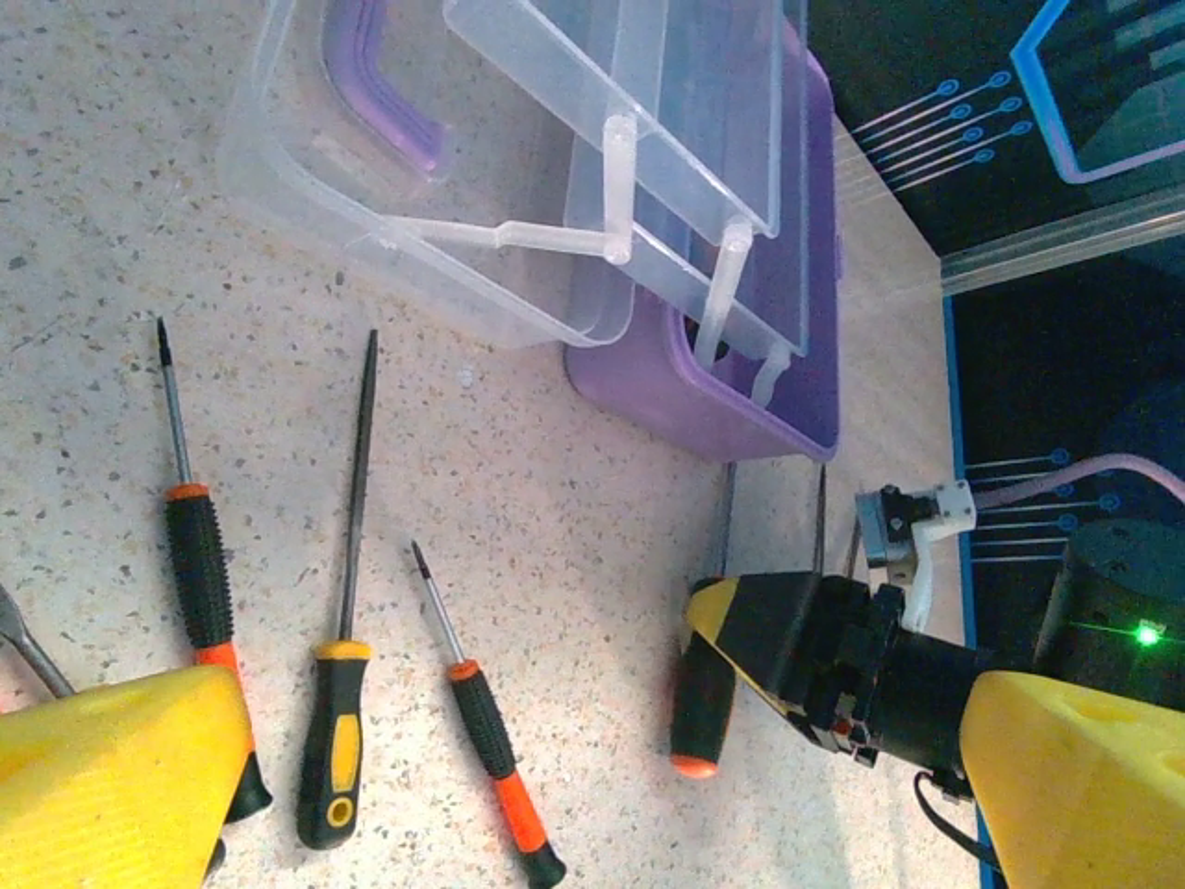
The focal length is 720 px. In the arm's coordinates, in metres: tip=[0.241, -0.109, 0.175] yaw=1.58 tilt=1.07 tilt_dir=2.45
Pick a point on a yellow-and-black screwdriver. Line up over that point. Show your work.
Yellow-and-black screwdriver: pixel (330, 773)
Where the gripper would land: (154, 663)
Offset right in the image ≈ 0.050 m
Offset up in the image ≈ -0.032 m
Image right, in the arm's axes = (cos(yaw), sin(yaw)) = (cos(1.58), sin(1.58)) = (-0.009, 1.000)
Image up, in the arm's axes = (-sin(yaw), cos(yaw)) = (-1.000, -0.009)
Move = offset right × image right + offset up × image up = 0.050 × (-0.009, 1.000) + (-0.032) × (-1.000, -0.009) = (0.032, 0.050) m
Target = tip + move = (0.241, -0.109) + (0.032, 0.050) = (0.273, -0.059) m
Distance to move = √(0.032² + 0.050²) = 0.059 m
Lined up before moving (within 0.02 m)? 0.059 ≥ 0.02, so no
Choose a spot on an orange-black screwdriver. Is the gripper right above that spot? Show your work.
Orange-black screwdriver: pixel (524, 832)
Where the gripper would land: (154, 663)
Offset right in the image ≈ 0.134 m
Offset up in the image ≈ -0.064 m
Image right, in the arm's axes = (cos(yaw), sin(yaw)) = (cos(1.58), sin(1.58)) = (-0.009, 1.000)
Image up, in the arm's axes = (-sin(yaw), cos(yaw)) = (-1.000, -0.009)
Move = offset right × image right + offset up × image up = 0.134 × (-0.009, 1.000) + (-0.064) × (-1.000, -0.009) = (0.063, 0.135) m
Target = tip + move = (0.241, -0.109) + (0.063, 0.135) = (0.304, 0.026) m
Distance to move = √(0.063² + 0.135²) = 0.149 m
Lined up (within 0.02 m)? 0.149 ≥ 0.02, so no
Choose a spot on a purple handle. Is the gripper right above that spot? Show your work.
Purple handle: pixel (352, 41)
Where the gripper would land: (154, 663)
Offset right in the image ≈ 0.031 m
Offset up in the image ≈ 0.227 m
Image right, in the arm's axes = (cos(yaw), sin(yaw)) = (cos(1.58), sin(1.58)) = (-0.009, 1.000)
Image up, in the arm's axes = (-sin(yaw), cos(yaw)) = (-1.000, -0.009)
Move = offset right × image right + offset up × image up = 0.031 × (-0.009, 1.000) + 0.227 × (-1.000, -0.009) = (-0.227, 0.029) m
Target = tip + move = (0.241, -0.109) + (-0.227, 0.029) = (0.014, -0.080) m
Distance to move = √((-0.227)² + 0.029²) = 0.229 m
Lined up (within 0.02 m)? 0.229 ≥ 0.02, so no
